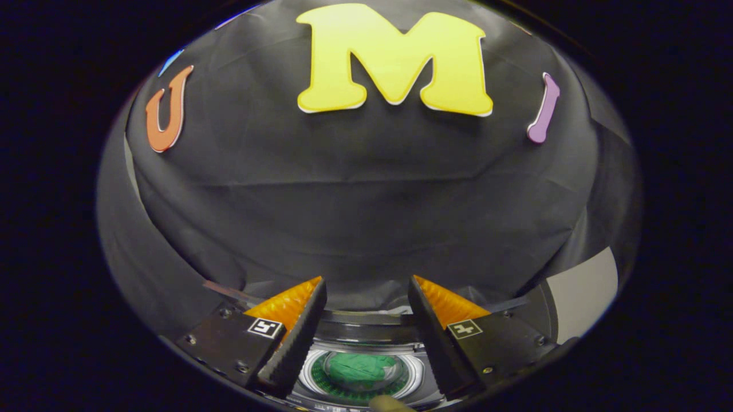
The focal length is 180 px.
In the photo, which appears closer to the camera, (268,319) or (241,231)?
(268,319)

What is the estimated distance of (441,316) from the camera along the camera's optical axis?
87 millimetres

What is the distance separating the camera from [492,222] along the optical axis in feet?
1.56

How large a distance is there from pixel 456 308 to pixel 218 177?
527 millimetres

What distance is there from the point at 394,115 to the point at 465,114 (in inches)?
5.53

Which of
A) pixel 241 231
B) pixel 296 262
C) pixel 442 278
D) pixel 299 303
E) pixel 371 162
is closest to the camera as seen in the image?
pixel 299 303

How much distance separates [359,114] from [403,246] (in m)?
0.42

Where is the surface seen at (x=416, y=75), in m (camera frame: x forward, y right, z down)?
(0.223, 0.076, -0.256)

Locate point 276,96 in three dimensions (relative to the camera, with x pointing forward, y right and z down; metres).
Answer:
(0.239, -0.172, -0.232)

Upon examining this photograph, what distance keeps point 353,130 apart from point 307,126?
0.282 feet

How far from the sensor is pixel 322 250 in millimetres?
534

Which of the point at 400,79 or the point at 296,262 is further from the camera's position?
the point at 296,262

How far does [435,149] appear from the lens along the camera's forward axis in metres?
0.33

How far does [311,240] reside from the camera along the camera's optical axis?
499 mm

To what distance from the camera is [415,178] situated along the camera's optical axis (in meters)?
0.38

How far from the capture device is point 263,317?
74 millimetres

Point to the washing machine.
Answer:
(366,335)

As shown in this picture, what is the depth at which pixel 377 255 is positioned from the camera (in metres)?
0.56

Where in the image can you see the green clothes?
(362, 367)
